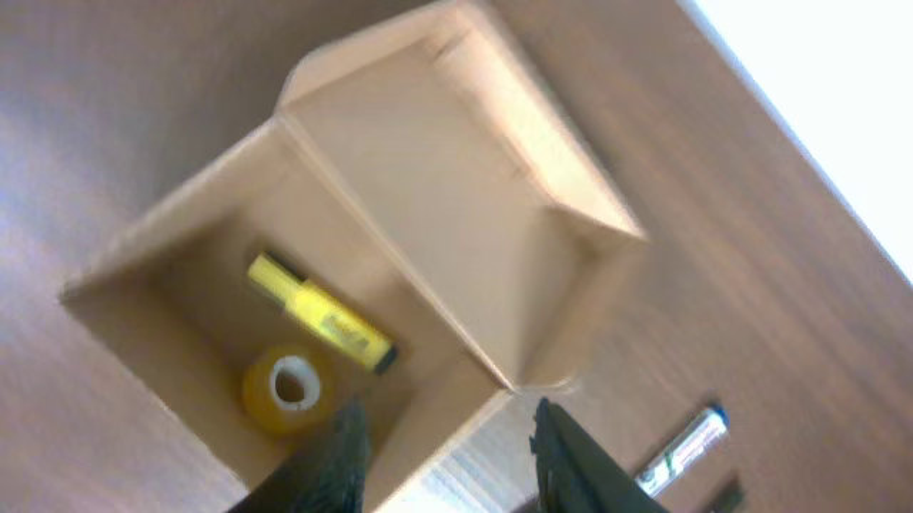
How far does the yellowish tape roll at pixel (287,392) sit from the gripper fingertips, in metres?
about 0.246 metres
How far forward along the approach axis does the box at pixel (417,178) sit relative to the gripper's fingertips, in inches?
about 7.5 inches
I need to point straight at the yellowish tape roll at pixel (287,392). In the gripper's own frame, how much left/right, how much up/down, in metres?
0.111 metres to the left, 0.140 metres down
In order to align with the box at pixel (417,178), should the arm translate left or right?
left
